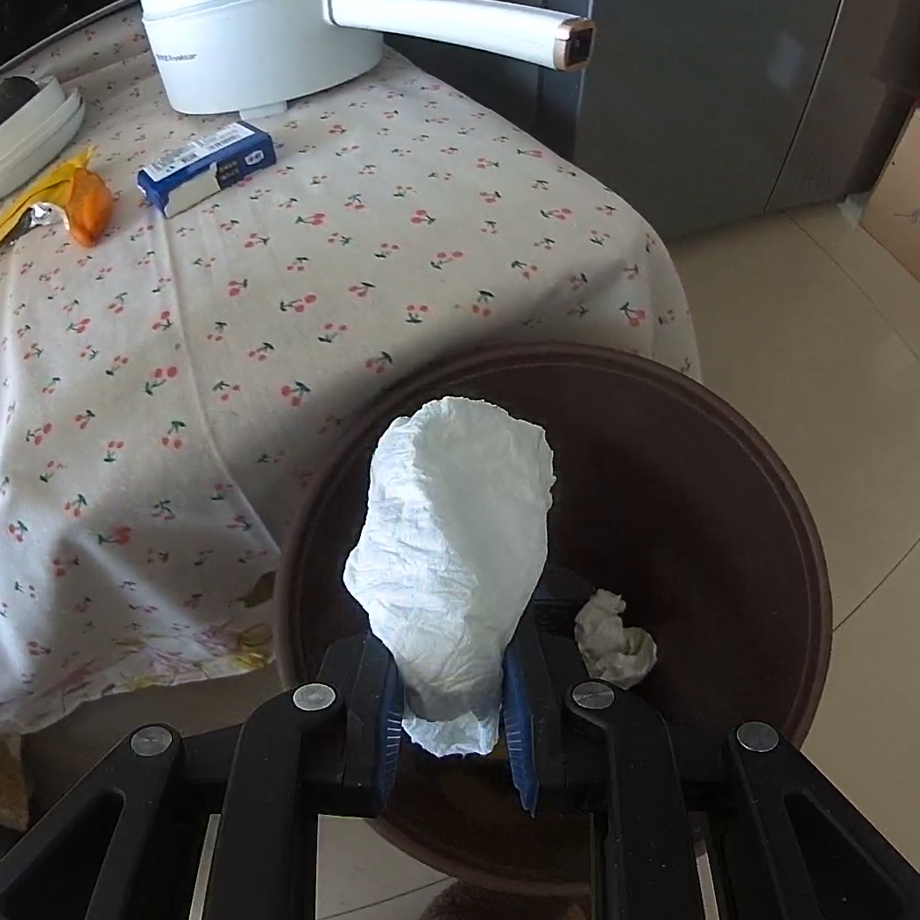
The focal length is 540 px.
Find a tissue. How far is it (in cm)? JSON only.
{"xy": [447, 562], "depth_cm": 9.7}
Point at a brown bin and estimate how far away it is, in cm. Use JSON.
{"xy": [675, 511], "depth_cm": 31.5}
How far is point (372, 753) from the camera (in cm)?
6.8
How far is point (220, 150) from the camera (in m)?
0.31
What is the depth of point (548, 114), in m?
0.47
